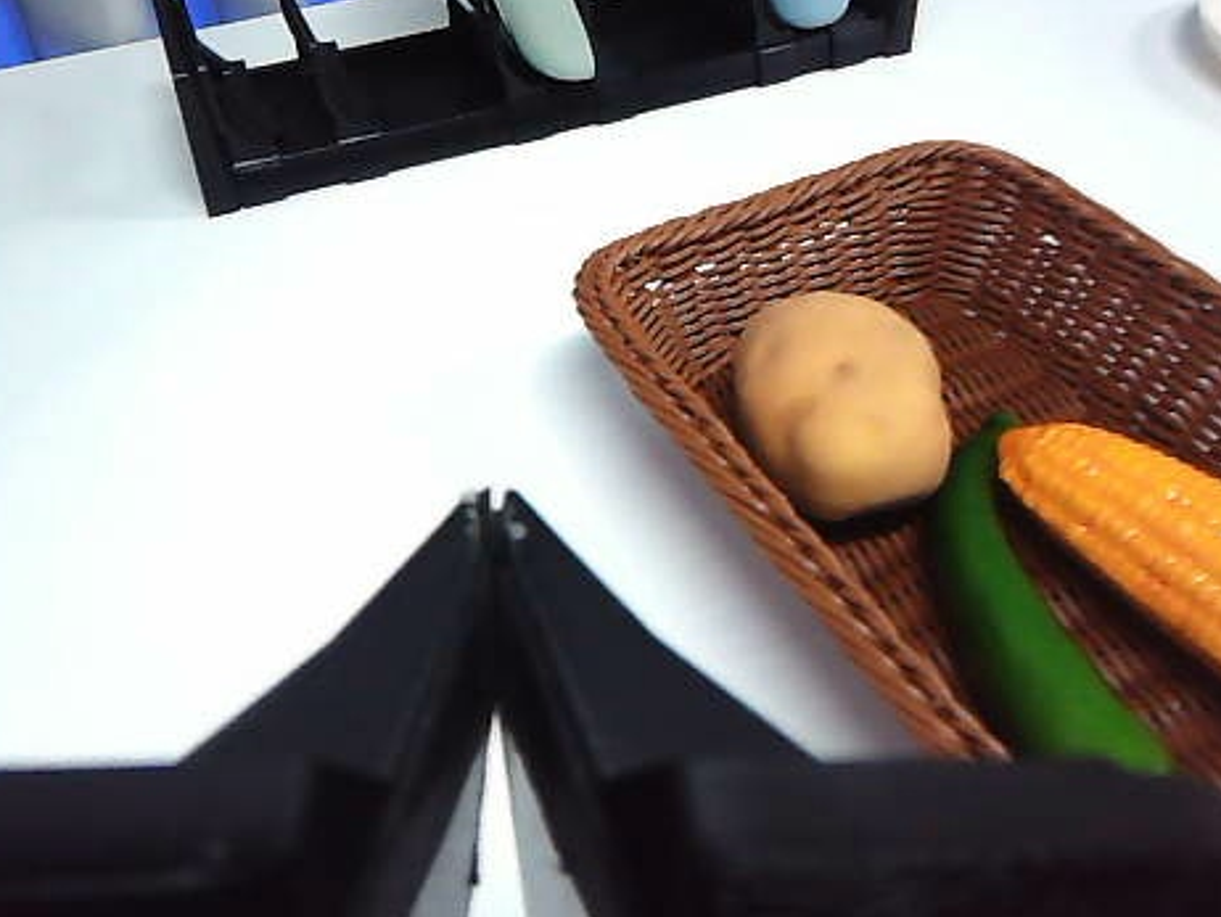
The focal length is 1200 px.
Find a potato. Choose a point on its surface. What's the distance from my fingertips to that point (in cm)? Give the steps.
Where the fingertips would meet: at (493, 532), depth ≈ 13.3 cm
Potato: at (833, 373), depth ≈ 37.7 cm
Forward = object depth - fingertip depth = 37.7 - 13.3 = 24.4 cm
Right of the fingertips ≈ 10.7 cm
Down from the fingertips ≈ 0.0 cm
Total distance = sqrt(forward^2 + right^2 + down^2) = sqrt(24.4^2 + 10.7^2 + 0.0^2) = 26.6 cm
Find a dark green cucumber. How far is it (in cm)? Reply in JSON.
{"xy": [1039, 691], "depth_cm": 31.8}
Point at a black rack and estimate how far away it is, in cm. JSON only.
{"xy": [323, 117], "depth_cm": 64.5}
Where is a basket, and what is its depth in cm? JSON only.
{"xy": [1058, 315], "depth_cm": 45.7}
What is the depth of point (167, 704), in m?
0.39
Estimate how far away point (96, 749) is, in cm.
37.9
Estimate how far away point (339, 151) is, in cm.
62.0
